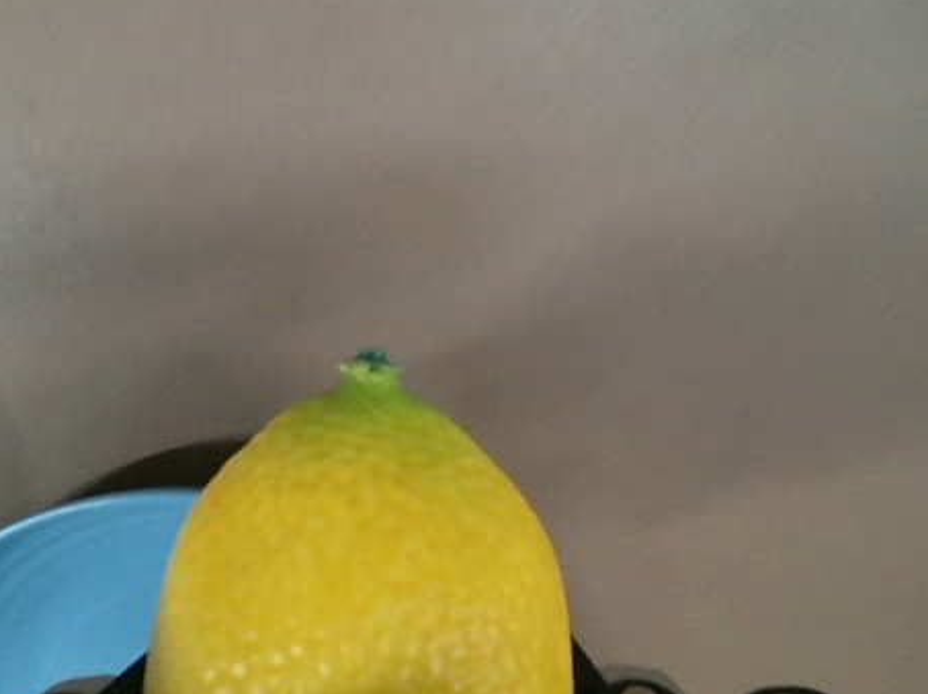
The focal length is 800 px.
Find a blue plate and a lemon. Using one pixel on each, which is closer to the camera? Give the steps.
Blue plate: at (46, 604), depth ≈ 22.9 cm
Lemon: at (361, 652), depth ≈ 9.3 cm
Comparison: 9.3 < 22.9
Closer to the camera: lemon
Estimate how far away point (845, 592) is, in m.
0.24
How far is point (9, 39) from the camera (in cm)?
19.9
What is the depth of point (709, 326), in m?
0.22
